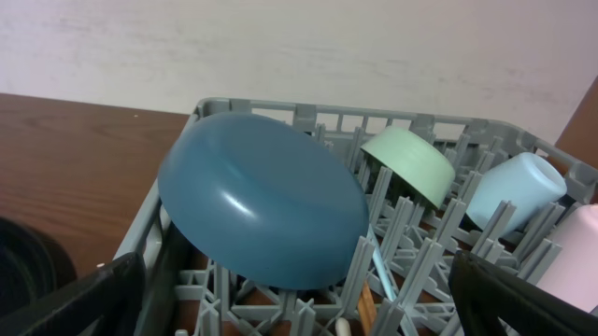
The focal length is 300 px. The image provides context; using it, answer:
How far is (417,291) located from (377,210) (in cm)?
10.9

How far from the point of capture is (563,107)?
57.4cm

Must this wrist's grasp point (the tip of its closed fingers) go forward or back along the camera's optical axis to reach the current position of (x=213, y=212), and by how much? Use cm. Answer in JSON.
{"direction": "forward", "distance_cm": 10.6}

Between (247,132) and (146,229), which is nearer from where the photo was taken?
(146,229)

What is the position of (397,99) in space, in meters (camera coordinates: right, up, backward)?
(0.189, 0.126, -0.565)

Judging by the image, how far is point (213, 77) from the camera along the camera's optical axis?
0.551m

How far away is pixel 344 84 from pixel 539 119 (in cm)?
39.2

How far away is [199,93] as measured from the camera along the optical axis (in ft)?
1.862

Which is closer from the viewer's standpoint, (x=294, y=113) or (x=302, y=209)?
(x=302, y=209)

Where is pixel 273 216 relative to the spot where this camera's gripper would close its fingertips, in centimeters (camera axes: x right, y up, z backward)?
(-1.5, 0.1, -11.1)

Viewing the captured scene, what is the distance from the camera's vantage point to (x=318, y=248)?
0.216 metres

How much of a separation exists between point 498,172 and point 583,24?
38.0 cm

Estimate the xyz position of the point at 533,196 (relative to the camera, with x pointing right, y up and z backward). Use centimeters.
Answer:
(25.2, -3.2, -31.8)

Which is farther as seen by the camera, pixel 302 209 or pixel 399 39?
pixel 399 39

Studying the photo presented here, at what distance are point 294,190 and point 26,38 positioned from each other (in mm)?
607

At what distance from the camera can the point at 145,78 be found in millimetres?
556

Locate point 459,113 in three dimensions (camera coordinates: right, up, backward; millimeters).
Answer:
(313, 102, -579)

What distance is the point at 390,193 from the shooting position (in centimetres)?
39.3

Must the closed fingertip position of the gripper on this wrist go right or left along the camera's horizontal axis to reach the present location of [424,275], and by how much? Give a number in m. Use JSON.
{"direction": "right", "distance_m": 0.104}

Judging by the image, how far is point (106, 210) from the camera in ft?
1.137

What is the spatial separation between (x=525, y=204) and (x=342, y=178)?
210mm

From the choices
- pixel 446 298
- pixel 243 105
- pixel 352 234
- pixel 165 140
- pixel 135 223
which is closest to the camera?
pixel 135 223

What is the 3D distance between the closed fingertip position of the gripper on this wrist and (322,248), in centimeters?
12.7

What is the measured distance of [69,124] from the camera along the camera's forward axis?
510 mm

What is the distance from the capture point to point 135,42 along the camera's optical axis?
0.524 m

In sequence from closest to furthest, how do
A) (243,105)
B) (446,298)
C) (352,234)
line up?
1. (352,234)
2. (446,298)
3. (243,105)

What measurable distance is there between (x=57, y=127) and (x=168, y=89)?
18.8cm
